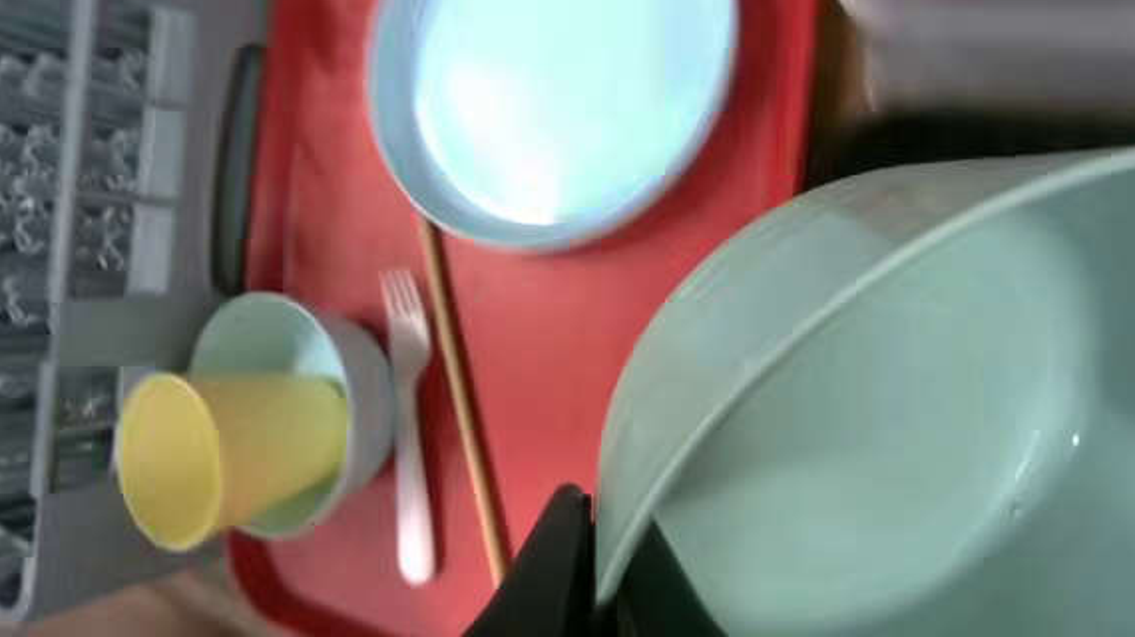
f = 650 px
**Okay, the yellow cup versus the chopstick: which one's closer to the camera?**
the yellow cup

**The yellow cup less wide than 50mm? Answer yes or no.**
no

